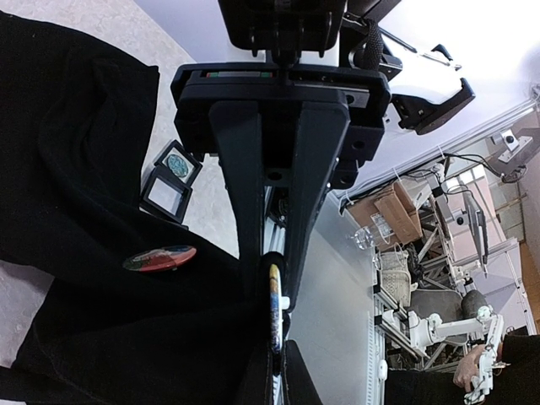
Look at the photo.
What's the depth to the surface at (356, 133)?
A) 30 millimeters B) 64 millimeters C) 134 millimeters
C)
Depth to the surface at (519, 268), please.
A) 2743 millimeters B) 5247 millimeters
A)
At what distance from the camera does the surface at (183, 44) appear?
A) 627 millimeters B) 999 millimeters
A)
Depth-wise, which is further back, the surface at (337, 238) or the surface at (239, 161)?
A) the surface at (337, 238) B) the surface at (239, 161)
A)
